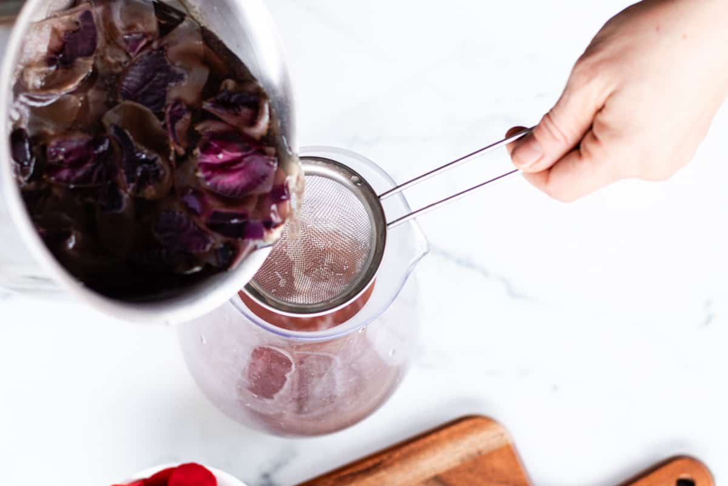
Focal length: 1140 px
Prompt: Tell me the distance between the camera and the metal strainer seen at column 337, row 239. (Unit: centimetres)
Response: Maybe 67.6 cm.

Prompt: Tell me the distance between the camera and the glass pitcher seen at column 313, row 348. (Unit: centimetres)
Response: Maybe 64.3 cm.

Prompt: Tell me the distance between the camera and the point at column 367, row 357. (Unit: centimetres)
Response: Maybe 67.8 cm.

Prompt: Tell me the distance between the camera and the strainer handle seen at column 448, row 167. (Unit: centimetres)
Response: Maybe 62.0 cm.

